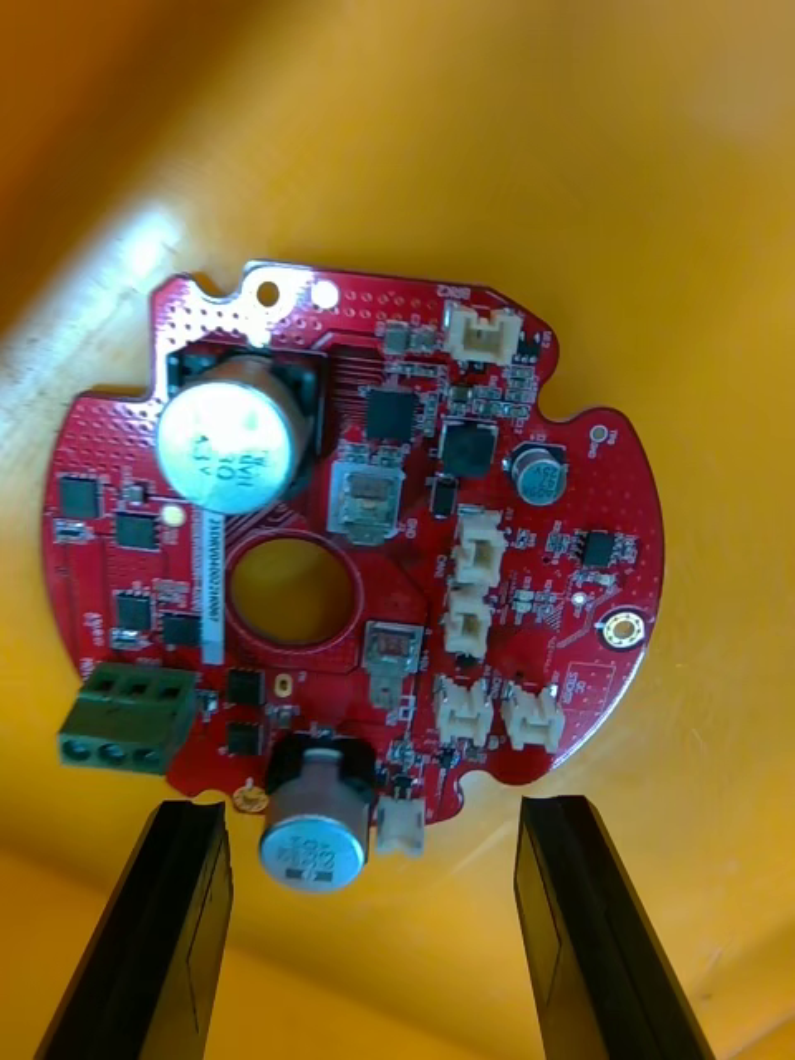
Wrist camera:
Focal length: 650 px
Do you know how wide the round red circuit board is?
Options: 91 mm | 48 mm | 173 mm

91 mm

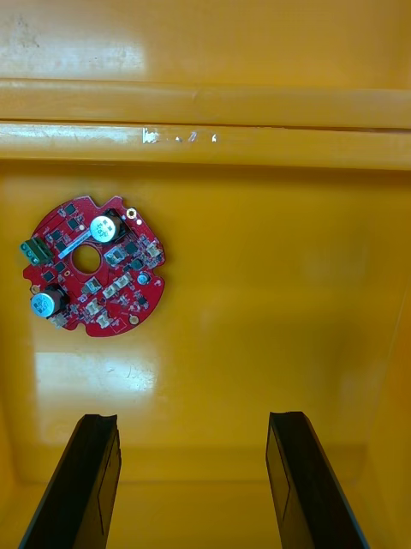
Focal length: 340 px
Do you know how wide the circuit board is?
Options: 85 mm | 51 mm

85 mm

